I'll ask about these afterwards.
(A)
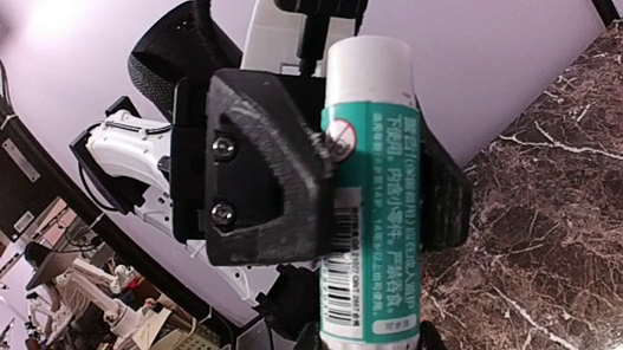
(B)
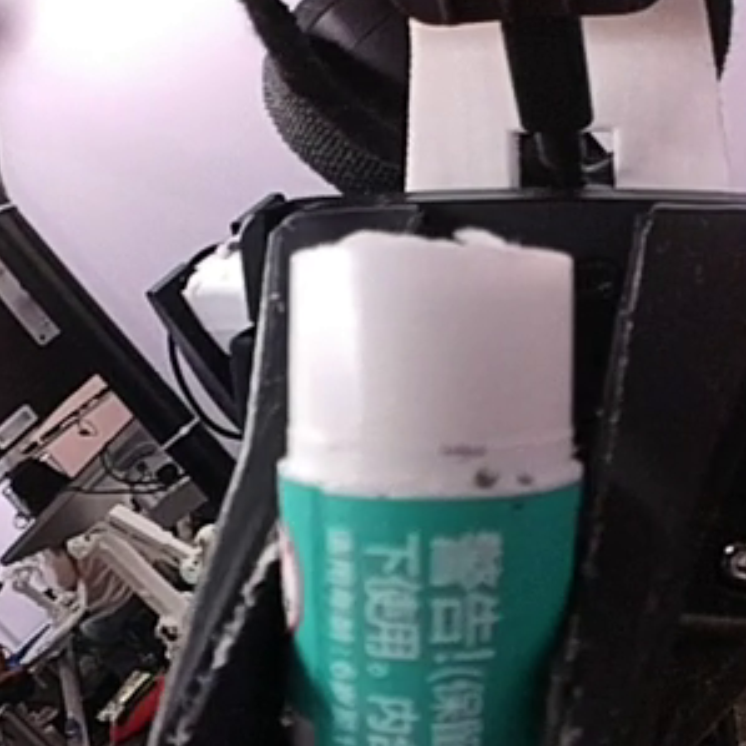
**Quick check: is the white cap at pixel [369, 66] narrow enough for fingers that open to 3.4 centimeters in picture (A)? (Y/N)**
Y

